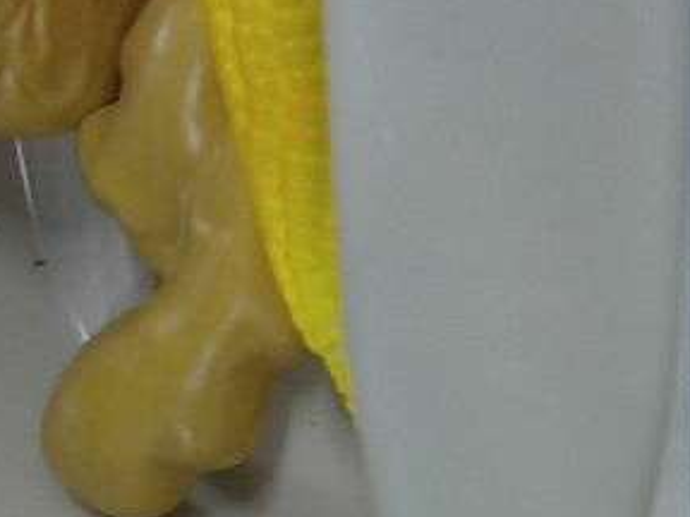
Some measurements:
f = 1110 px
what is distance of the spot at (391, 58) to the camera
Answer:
11.1 cm
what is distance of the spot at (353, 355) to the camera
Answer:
11.9 cm
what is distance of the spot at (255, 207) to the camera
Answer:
21.1 cm
